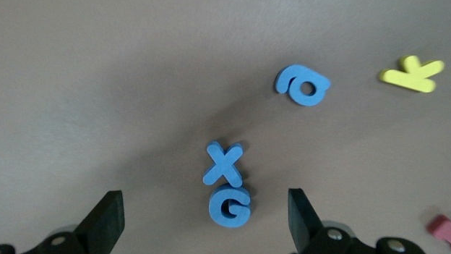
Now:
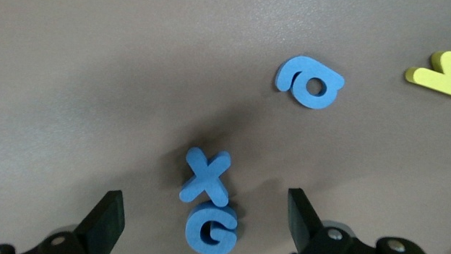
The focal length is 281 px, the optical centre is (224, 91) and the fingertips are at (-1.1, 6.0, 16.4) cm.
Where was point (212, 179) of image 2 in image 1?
[228, 166]
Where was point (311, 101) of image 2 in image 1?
[304, 100]
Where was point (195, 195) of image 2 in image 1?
[215, 179]
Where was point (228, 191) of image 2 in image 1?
[241, 175]
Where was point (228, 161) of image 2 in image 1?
[240, 151]
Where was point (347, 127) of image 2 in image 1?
[334, 119]
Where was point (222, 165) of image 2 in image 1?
[236, 154]
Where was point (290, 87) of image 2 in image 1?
[287, 89]
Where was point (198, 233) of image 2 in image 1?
[219, 209]
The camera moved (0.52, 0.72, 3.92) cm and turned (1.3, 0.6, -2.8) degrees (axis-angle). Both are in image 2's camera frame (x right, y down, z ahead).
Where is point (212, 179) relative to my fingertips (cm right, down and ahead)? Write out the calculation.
Same point in image 1: (228, 166)
Lens distortion: small
Without the rotation = (228, 166) rotated by (-1.3, -0.6, 2.8) degrees = (221, 173)
Shift in x = 221 − 212 = 9 px, too small to triangulate
Depth ≈ 16.0 cm
Right of the camera = (x − centre x) × depth ÷ focal length = (212 − 224) × 16.0 ÷ 281 = -0.7 cm
Down from the camera = (y − centre y) × depth ÷ focal length = (179 − 91) × 16.0 ÷ 281 = 5.0 cm
From the fingertips = (right, down, depth) − fingertips = (-0.7, 5.0, 16.0) − (-1.1, 6.0, 16.4) = (0.4, -1.0, -0.4) cm
Between the fingers? yes
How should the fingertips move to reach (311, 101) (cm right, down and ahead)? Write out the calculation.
Same point in image 1: (304, 100)
Lens distortion: small, but the point shifts too little to triangulate reliably
Depth ≈ 15.0 cm
Right of the camera = (x − centre x) × depth ÷ focal length = (311 − 224) × 15.0 ÷ 281 = 4.6 cm
Down from the camera = (y − centre y) × depth ÷ focal length = (101 − 91) × 15.0 ÷ 281 = 0.5 cm
From the fingertips = (right, down, depth) − fingertips = (4.6, 0.5, 15.0) − (-1.1, 6.0, 16.4) = (5.7, -5.5, -1.4) cm
Between the fingers? no
